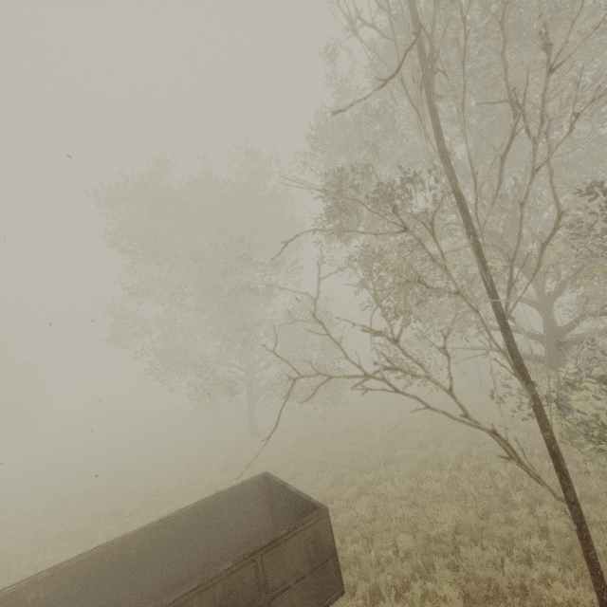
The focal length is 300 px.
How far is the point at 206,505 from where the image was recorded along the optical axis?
23.0ft

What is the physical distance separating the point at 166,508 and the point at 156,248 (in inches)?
451

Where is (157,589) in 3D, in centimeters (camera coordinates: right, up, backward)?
(-300, -589, -625)

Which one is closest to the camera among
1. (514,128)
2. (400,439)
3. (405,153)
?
(514,128)

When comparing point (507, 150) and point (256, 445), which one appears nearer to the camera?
point (507, 150)

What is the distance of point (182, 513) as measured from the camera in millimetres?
6754

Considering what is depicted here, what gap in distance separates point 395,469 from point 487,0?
13.0 meters

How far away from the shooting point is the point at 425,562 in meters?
6.91

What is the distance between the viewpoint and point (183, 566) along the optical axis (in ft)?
21.5

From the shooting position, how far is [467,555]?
21.0ft

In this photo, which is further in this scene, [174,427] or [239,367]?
[174,427]

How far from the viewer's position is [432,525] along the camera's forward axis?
802 cm

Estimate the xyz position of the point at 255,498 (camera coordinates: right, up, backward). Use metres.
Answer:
(-1.20, -4.89, -7.62)

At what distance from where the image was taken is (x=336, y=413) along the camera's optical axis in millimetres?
20375

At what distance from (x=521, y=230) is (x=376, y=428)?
13987 mm

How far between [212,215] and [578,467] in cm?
1917

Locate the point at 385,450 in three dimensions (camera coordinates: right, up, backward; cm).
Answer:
(336, -604, -1244)

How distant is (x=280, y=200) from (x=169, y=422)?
25.3 metres

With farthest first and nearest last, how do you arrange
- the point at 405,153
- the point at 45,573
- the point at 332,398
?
the point at 332,398, the point at 405,153, the point at 45,573

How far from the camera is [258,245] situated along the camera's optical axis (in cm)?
2005

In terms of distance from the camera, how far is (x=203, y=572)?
21.9 feet

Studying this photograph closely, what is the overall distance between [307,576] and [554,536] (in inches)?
233

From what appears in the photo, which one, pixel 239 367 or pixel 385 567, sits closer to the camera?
pixel 385 567
